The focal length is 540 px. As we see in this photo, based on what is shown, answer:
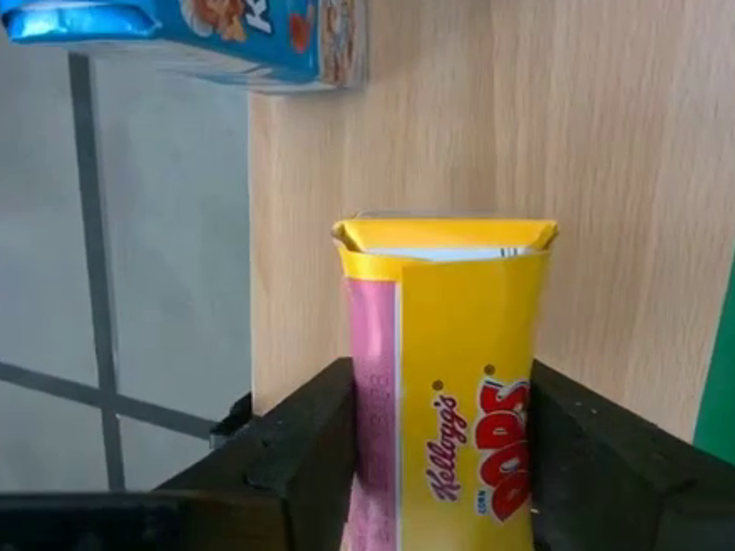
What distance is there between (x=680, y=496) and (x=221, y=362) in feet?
5.09

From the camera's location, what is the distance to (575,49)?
0.19 meters

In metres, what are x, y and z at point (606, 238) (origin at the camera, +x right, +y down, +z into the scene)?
(0.089, -0.014, 0.198)

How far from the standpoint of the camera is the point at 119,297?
63.34 inches

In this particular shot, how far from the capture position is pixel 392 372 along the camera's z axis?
0.09 meters

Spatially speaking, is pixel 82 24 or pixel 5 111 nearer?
pixel 82 24

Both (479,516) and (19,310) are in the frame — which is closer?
(479,516)

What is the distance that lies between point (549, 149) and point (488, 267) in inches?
5.13

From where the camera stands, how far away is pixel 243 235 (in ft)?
4.61

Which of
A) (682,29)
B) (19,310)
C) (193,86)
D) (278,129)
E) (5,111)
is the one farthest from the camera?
(19,310)

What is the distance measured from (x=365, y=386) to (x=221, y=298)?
1439 mm

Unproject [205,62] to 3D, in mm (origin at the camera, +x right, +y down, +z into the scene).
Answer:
(-43, -56, 146)

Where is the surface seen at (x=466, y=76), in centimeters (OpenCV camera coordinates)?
(3.7, -7.5, 20.3)

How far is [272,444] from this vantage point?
6.9cm

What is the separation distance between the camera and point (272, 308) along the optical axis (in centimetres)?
25.7

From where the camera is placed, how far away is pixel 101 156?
151.8cm

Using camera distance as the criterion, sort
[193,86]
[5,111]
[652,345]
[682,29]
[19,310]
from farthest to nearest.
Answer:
1. [19,310]
2. [5,111]
3. [193,86]
4. [652,345]
5. [682,29]

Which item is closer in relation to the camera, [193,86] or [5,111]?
[193,86]

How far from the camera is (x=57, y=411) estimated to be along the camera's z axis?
1.83 m

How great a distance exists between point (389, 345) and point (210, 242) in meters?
1.43

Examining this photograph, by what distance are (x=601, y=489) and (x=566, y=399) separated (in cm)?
1.7

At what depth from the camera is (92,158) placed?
60.23 inches

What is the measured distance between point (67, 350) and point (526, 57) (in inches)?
73.67
